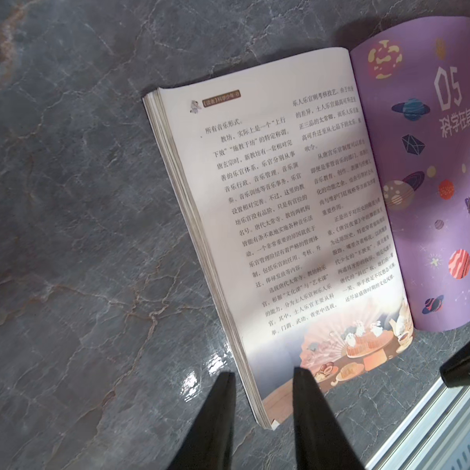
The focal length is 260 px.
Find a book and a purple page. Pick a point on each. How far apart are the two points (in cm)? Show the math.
Book: at (326, 152), depth ≈ 23.0 cm
Purple page: at (414, 65), depth ≈ 21.7 cm
Gap across the image ≈ 9.5 cm
Depth gap = 23.0 - 21.7 = 1.3 cm
Total distance = √(gap across the image² + depth gap²) = √(9.5² + 1.3²) = 9.6 cm
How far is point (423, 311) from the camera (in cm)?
25.8
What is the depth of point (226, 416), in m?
0.08
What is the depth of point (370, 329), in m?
0.24
